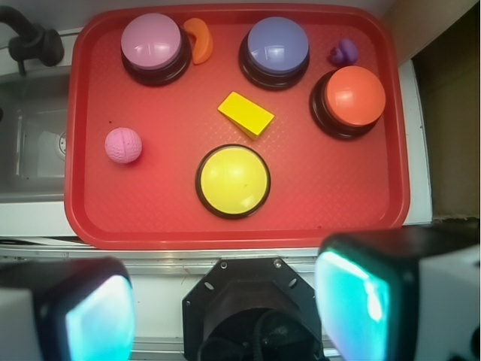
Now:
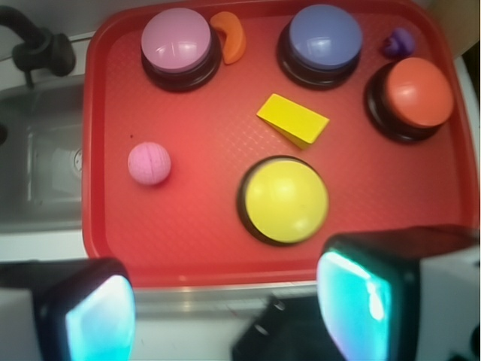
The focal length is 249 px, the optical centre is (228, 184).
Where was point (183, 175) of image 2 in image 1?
[153, 157]
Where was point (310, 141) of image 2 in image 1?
[258, 133]
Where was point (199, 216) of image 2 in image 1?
[164, 193]
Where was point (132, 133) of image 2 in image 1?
[111, 119]
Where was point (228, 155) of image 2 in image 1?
[191, 142]
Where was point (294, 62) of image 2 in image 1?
[251, 66]
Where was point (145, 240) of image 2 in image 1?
[117, 211]
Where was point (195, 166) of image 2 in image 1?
[163, 150]
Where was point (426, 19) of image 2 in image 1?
[373, 31]
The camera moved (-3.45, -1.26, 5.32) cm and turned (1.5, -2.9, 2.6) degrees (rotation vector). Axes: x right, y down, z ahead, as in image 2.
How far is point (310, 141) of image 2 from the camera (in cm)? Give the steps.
Same point in image 1: (258, 133)
Lens distortion: small
Without the rotation = (258, 133) rotated by (-1.5, 2.9, -2.6) degrees = (268, 138)
Shift in x = 268 − 310 = -42 px
Pixels from centre = 268 − 228 = 40 px
Depth = (focal length × move right − pixels from centre × move ahead) ÷ shift = (249 × (-3.45) − 40 × 5.32) ÷ (-42) = (-859.05 − 212.8) ÷ (-42) = -1071.85 ÷ (-42) = 25.5 cm
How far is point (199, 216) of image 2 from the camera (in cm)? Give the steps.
Same point in image 1: (164, 193)
Lens distortion: small
Without the rotation = (164, 193) rotated by (-1.5, 2.9, -2.6) degrees = (178, 202)
Shift in x = 178 − 199 = -21 px
Pixels from centre = 178 − 228 = -50 px
Depth = (focal length × move right − pixels from centre × move ahead) ÷ shift = (249 × (-3.45) − (-50) × 5.32) ÷ (-21) = (-859.05 − (-266)) ÷ (-21) = -593.05 ÷ (-21) = 28.2 cm
